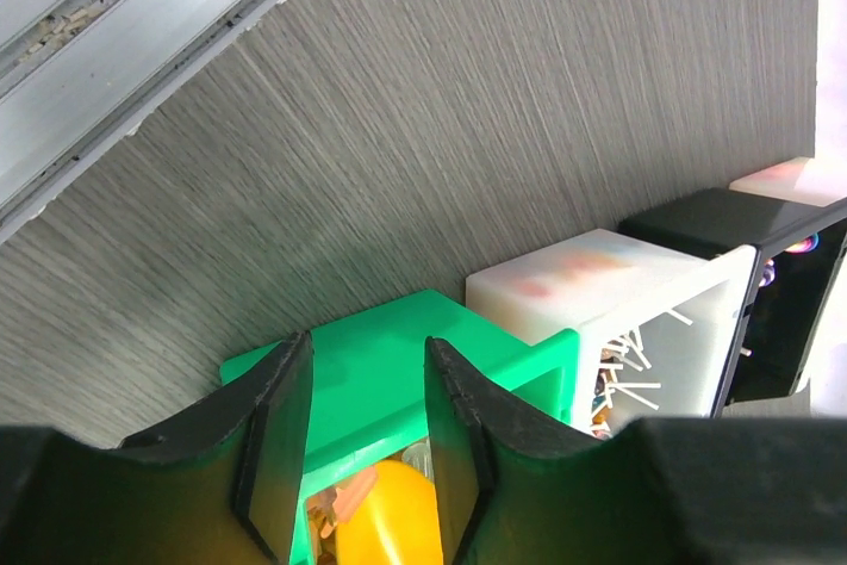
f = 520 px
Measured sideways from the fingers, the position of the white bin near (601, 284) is 4 inches right.
